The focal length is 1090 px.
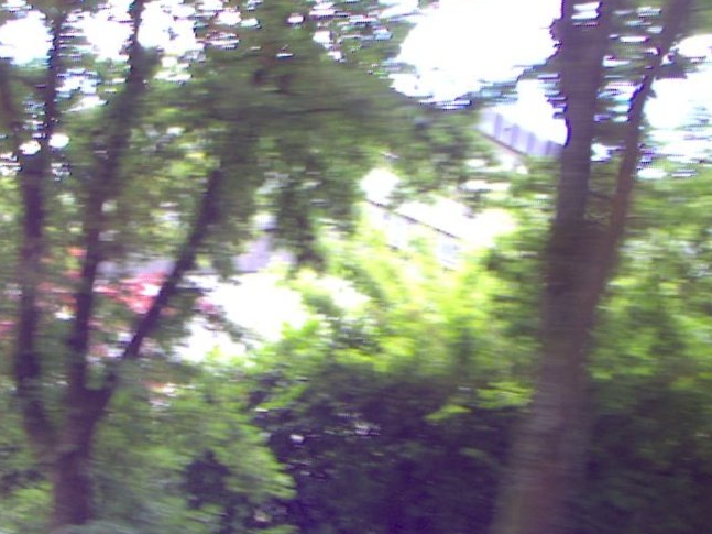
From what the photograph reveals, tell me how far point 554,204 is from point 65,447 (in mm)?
3615

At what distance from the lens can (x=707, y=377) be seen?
403 inches

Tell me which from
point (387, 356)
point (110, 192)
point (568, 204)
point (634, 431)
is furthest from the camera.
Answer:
point (387, 356)

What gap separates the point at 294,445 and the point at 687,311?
14.8 feet

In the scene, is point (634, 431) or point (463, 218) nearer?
point (463, 218)

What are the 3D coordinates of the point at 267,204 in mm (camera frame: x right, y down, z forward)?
(-808, -537, 9942)

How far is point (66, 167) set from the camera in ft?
25.5

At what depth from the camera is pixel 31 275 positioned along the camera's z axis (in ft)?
23.8

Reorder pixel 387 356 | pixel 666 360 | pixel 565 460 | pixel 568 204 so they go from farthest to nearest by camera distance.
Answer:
pixel 387 356
pixel 666 360
pixel 568 204
pixel 565 460

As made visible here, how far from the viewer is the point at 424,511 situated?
1072 cm

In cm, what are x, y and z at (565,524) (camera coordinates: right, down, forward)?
(97, 117, 521)

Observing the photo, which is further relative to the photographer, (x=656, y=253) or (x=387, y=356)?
(x=387, y=356)

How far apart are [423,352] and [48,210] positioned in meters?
4.39

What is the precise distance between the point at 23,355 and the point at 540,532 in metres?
4.17

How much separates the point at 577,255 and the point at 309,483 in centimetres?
690

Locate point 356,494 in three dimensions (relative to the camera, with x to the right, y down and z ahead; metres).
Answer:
(0.01, 2.17, 10.80)

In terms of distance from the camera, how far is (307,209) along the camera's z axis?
30.7 feet

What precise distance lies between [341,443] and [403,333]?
1.23m

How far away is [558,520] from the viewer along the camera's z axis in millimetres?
5209

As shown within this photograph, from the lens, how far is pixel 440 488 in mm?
10631

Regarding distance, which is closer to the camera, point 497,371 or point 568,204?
point 568,204

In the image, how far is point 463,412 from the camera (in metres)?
9.75

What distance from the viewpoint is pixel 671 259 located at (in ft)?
30.2
